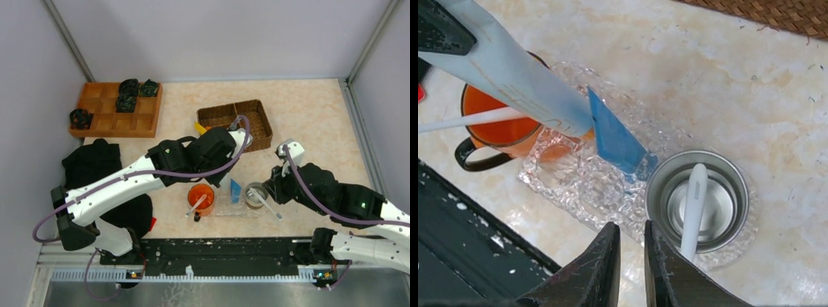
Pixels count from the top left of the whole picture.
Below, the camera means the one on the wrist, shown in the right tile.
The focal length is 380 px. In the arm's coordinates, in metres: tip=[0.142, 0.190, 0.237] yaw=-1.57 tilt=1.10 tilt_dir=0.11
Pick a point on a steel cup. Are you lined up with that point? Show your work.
Steel cup: at (717, 208)
Spot straight below the gripper: (681, 248)
Gap right in the image ≈ 0.035 m
Gap up in the image ≈ 0.030 m
Image right, in the arm's axes = (cos(yaw), sin(yaw)) = (cos(-1.57), sin(-1.57)) = (0.001, -1.000)
Image up, in the arm's axes = (-sin(yaw), cos(yaw)) = (1.000, 0.001)
Move = gap right · image right + gap up · image up = 0.035 · (0.001, -1.000) + 0.030 · (1.000, 0.001) = (0.030, -0.035) m
Target = tip + move = (0.142, 0.190) + (0.030, -0.035) = (0.172, 0.155) m
Length of the move = √(0.030² + (-0.035)²) = 0.046 m
Lined up (within 0.02 m)? 0.046 ≥ 0.02, so no
